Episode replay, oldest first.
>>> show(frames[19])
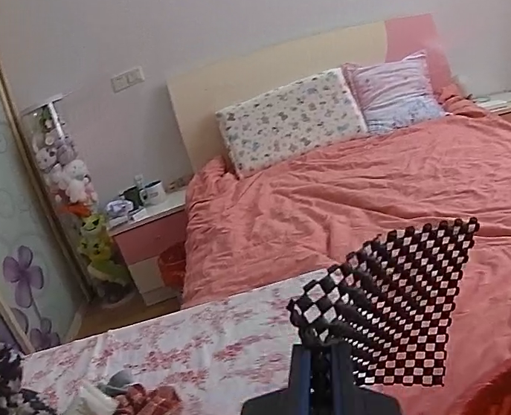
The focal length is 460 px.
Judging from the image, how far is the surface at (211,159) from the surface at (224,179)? 0.31m
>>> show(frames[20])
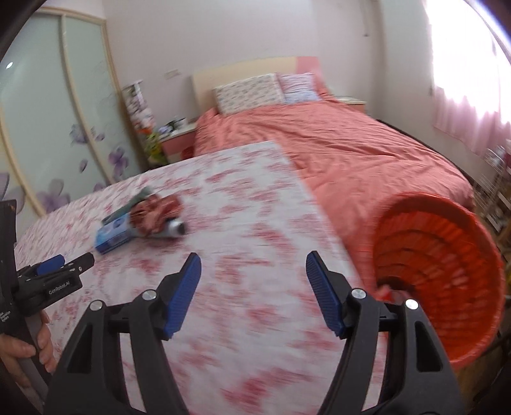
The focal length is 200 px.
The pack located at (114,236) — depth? 0.24m
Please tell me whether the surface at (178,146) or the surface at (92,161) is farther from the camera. the surface at (178,146)
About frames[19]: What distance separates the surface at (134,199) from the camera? 2.35m
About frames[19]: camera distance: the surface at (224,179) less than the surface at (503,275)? nope
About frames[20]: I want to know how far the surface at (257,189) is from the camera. 0.30m
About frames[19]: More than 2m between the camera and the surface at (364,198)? nope
